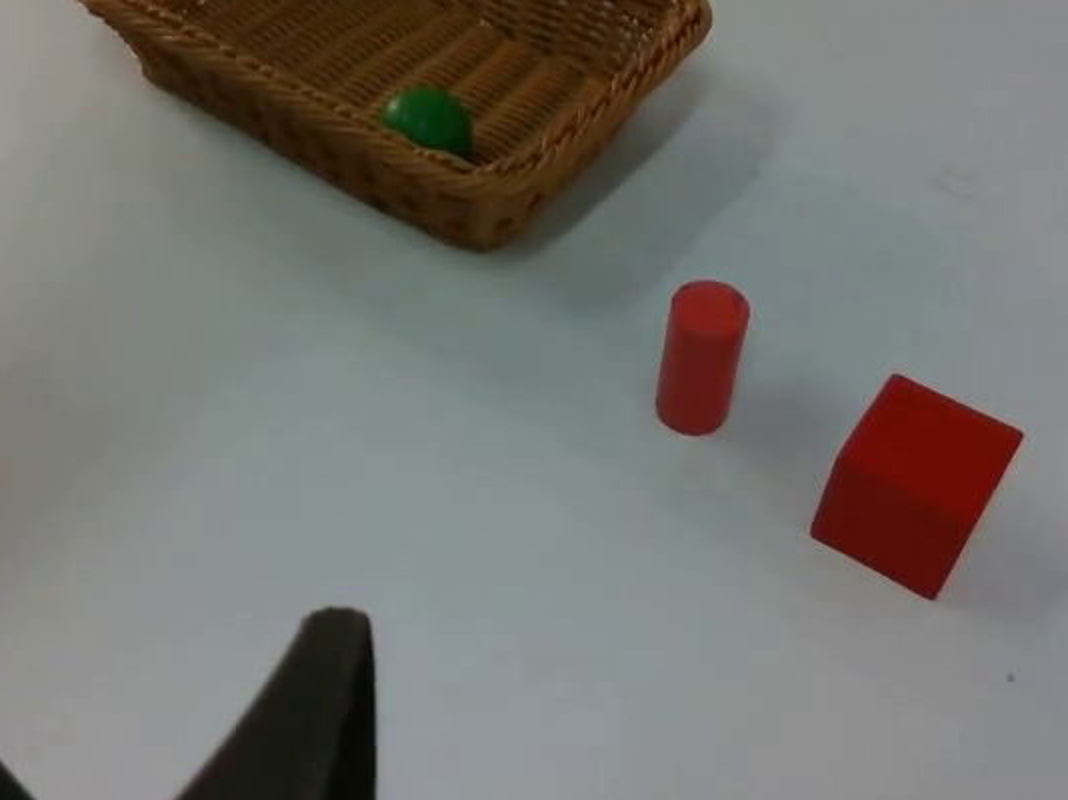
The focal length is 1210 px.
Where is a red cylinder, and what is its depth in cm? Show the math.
Position in the image: (703, 357)
Opposite edges: (663, 350), (736, 365)
Size in the image = sqrt((736 - 663)**2 + (365 - 350)**2) = 75 px
Real size ~ 2.7 cm
Distance from the camera = focal length * real size / size in the image = 1210 * 2.7 / 75 = 43.6 cm
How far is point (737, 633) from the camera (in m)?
0.428
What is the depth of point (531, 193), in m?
0.515
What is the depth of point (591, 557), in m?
0.450
